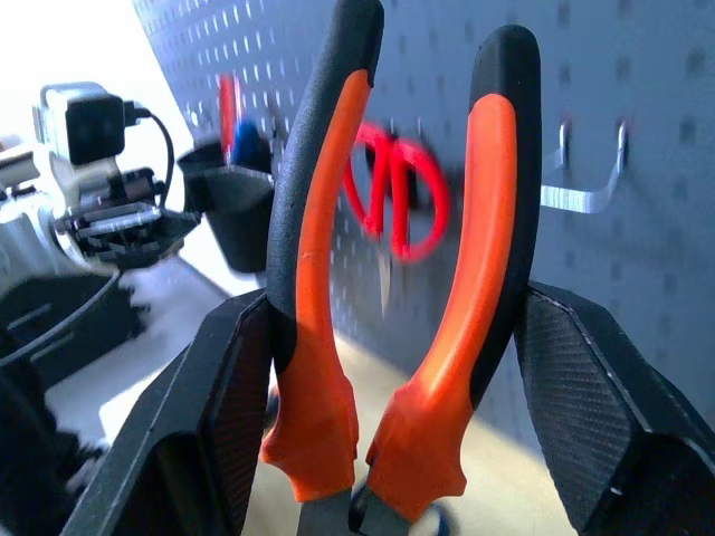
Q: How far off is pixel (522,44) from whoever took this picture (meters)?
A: About 0.094 meters.
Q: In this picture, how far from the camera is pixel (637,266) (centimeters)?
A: I'd say 22.2 centimeters.
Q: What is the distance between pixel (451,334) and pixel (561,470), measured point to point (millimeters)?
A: My estimate is 30 millimeters.
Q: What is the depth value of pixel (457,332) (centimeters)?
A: Somewhere near 8.7 centimeters.
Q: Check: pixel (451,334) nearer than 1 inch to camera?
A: Nope.
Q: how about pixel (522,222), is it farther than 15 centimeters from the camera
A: Nope.
